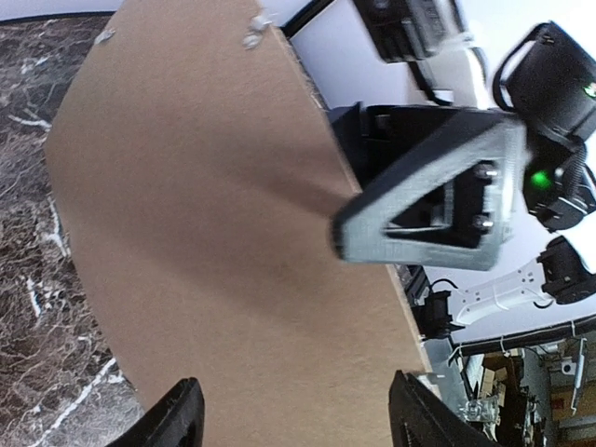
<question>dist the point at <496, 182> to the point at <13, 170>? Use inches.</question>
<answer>Best guess: 16.4 in.</answer>
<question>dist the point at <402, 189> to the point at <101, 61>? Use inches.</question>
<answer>Best guess: 9.1 in.</answer>
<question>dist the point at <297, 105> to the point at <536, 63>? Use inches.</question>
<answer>Best guess: 5.9 in.</answer>
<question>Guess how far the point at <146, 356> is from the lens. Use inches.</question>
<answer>Depth: 9.4 in.</answer>
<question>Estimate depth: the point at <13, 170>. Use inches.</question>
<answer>10.2 in.</answer>
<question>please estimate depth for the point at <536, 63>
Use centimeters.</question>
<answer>I'd say 13.2 cm.</answer>
